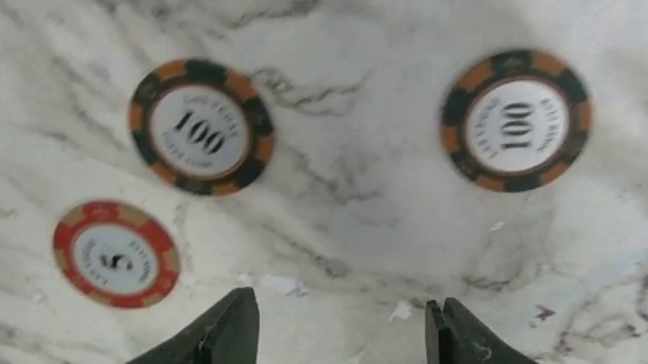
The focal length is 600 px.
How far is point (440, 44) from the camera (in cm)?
15.1
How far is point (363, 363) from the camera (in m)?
0.21
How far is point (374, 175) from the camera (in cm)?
17.2
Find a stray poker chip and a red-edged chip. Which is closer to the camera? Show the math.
Stray poker chip: at (516, 116), depth ~ 15.9 cm
Red-edged chip: at (114, 251), depth ~ 18.9 cm
Depths: 15.9 < 18.9
Closer: stray poker chip
